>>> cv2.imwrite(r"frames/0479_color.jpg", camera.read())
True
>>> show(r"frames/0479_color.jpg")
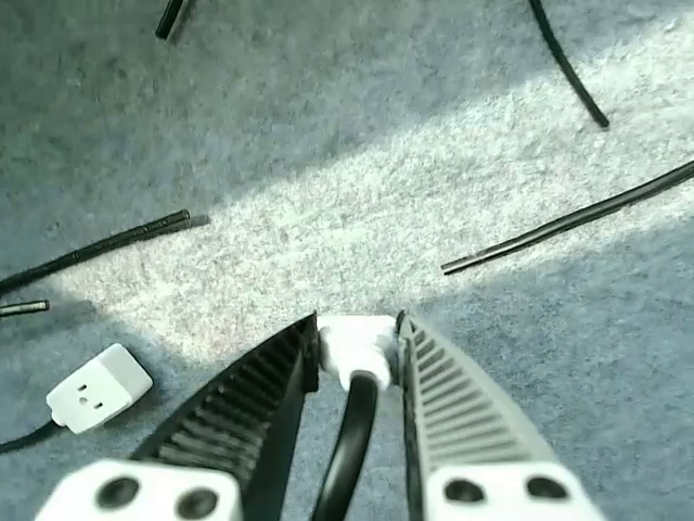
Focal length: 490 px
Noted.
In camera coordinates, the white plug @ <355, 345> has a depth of 13 cm.
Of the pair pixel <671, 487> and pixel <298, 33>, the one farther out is pixel <671, 487>.
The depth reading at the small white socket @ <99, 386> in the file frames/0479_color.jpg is 24 cm.
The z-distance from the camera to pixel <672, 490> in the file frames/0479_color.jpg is 25 cm.
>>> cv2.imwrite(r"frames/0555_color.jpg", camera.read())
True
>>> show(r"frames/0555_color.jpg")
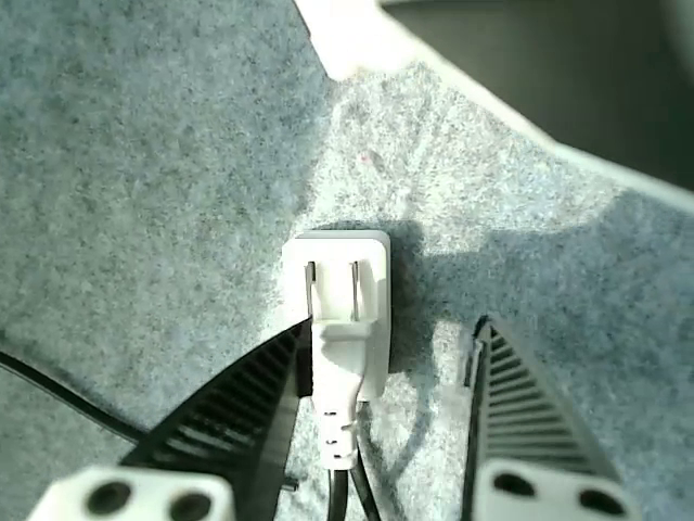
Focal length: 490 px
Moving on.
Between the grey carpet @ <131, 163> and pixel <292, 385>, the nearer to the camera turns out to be pixel <292, 385>.
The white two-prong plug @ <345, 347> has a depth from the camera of 13 cm.
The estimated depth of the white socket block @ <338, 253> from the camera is 14 cm.
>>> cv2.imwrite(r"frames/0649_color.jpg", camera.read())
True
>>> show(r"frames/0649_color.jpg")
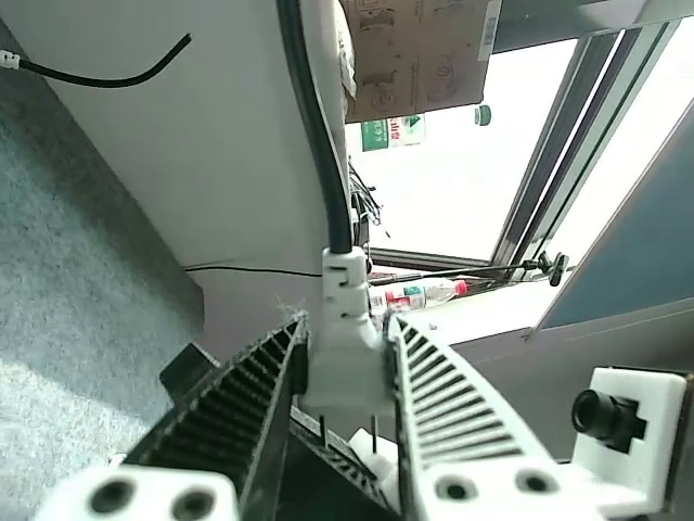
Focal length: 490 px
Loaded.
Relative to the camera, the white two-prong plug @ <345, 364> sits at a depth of 12 cm.
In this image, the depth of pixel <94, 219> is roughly 48 cm.
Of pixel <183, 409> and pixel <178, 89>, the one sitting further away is pixel <178, 89>.
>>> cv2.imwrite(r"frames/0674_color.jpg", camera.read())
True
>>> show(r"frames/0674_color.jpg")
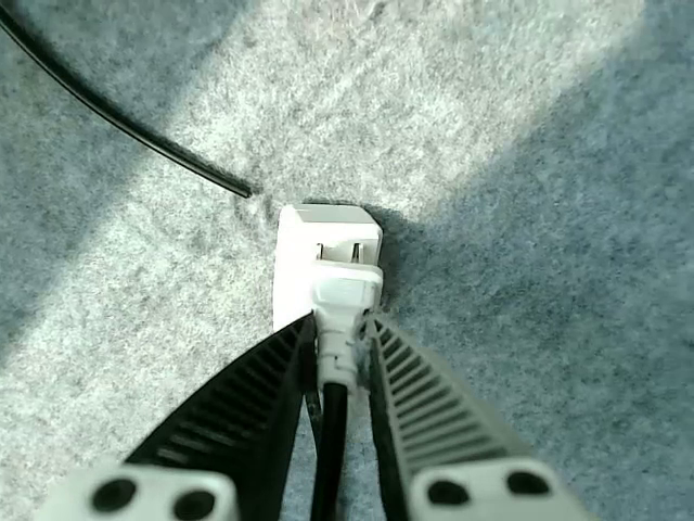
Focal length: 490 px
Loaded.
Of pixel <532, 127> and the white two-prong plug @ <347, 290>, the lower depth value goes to the white two-prong plug @ <347, 290>.
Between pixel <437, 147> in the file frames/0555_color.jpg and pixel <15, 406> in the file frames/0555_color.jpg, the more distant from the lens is pixel <15, 406> in the file frames/0555_color.jpg.
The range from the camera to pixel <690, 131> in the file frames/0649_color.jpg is 76 cm.
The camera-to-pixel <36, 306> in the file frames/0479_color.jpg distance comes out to 24 cm.
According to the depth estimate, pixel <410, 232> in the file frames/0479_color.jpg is 23 cm from the camera.
